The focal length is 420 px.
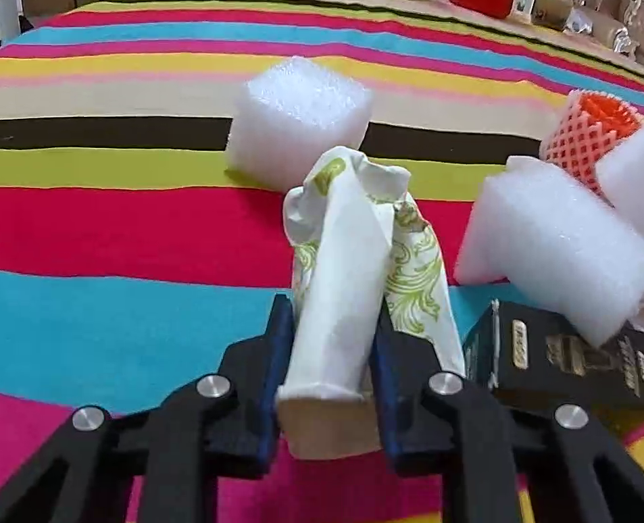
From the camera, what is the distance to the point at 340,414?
0.090m

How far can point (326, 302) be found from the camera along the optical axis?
0.095 m

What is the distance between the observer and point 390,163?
0.270m

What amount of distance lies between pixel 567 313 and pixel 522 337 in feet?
0.070

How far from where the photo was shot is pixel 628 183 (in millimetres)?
159

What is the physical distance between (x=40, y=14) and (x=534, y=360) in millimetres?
4221

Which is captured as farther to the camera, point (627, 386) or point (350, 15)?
point (350, 15)

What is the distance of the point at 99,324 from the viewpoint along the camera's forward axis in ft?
0.528

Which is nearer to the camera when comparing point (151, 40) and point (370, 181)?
point (370, 181)

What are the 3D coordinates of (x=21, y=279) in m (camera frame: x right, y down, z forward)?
(-0.148, 0.014, 0.166)

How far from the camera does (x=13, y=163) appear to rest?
22.0cm

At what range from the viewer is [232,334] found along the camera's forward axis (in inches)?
6.68

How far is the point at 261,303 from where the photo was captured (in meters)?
0.183

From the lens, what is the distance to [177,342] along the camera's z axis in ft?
0.535

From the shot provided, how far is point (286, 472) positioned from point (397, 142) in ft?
0.768

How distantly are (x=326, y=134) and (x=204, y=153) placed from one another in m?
0.092

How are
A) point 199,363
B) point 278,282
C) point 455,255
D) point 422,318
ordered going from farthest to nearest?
point 455,255 → point 278,282 → point 199,363 → point 422,318

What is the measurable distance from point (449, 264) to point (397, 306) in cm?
10.4

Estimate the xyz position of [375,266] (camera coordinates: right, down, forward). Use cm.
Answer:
(1.3, 0.1, 10.4)

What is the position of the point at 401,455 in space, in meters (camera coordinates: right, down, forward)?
(0.014, 0.034, 0.066)

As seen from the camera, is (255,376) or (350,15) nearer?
(255,376)

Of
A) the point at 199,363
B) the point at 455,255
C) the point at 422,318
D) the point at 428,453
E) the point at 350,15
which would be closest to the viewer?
the point at 428,453

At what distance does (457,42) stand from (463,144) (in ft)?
0.956
